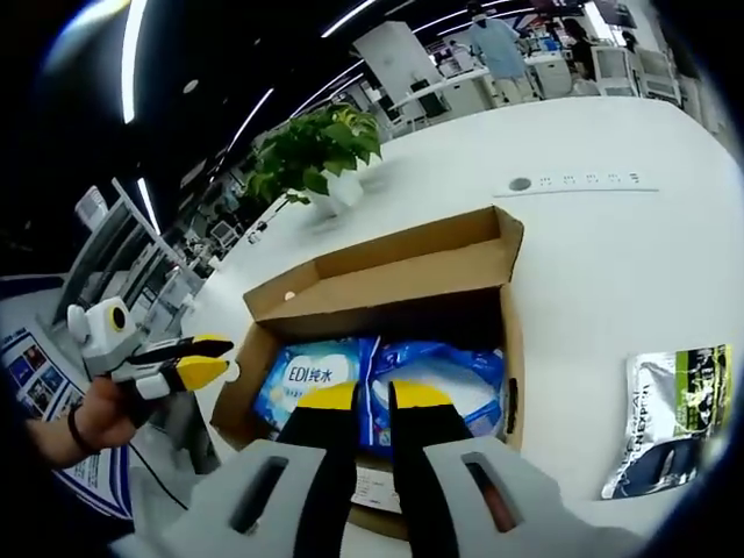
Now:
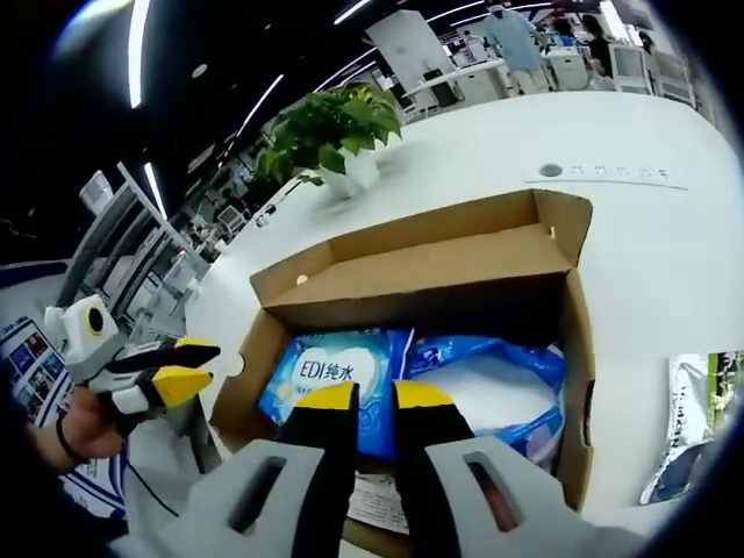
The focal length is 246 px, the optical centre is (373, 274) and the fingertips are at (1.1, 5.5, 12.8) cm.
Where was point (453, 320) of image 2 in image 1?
[412, 328]
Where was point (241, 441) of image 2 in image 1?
[239, 438]
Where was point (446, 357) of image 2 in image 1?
[403, 360]
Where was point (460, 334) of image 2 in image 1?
[418, 340]
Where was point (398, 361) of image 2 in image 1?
[366, 364]
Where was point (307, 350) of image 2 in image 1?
[294, 358]
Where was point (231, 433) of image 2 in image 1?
[230, 430]
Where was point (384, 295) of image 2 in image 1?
[358, 308]
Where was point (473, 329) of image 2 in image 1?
[429, 336]
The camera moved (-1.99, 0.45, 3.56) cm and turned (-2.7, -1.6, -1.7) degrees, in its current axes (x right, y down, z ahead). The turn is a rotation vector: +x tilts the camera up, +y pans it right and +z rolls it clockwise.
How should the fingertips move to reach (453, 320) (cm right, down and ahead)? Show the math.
Match in image 1: (412, 328)
Lens distortion: too large to triangulate
Estimated depth ≈ 15.8 cm
Right of the camera ≈ 5.5 cm
Down from the camera ≈ 3.1 cm
Offset = (right, down, depth) - fingertips = (5.5, 3.1, 15.8) - (1.1, 5.5, 12.8) = (4.4, -2.4, 3.0) cm
Between the fingers? no
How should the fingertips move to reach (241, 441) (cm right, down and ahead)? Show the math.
Match in image 1: (239, 438)
Lens distortion: too large to triangulate
Estimated depth ≈ 17.5 cm
Right of the camera ≈ -13.1 cm
Down from the camera ≈ 16.5 cm
Offset = (right, down, depth) - fingertips = (-13.1, 16.5, 17.5) - (1.1, 5.5, 12.8) = (-14.2, 11.0, 4.7) cm
Between the fingers? no
